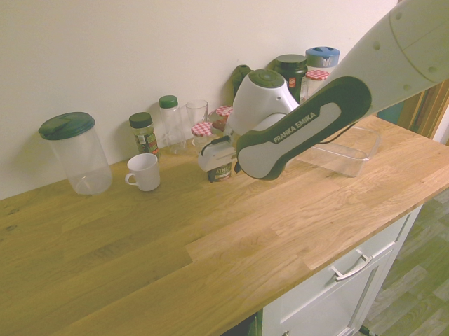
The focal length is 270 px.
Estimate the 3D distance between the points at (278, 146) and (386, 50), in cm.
18.9
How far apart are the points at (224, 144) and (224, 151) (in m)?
0.016
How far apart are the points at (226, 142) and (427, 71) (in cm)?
39.9
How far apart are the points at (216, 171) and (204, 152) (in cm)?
11.3
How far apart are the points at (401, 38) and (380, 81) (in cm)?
5.0
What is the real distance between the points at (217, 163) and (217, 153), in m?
0.048
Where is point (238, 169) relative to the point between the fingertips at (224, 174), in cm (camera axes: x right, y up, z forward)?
4.1, 1.4, 0.3
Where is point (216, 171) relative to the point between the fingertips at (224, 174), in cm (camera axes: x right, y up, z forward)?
-2.0, 1.1, -7.7
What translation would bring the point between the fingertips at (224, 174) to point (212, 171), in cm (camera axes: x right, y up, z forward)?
-3.1, 1.1, -7.7
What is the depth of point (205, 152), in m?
0.621
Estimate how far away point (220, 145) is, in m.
0.629
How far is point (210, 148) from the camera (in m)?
0.617
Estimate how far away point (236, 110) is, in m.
0.563
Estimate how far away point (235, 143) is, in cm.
62.1
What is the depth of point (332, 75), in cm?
37.2
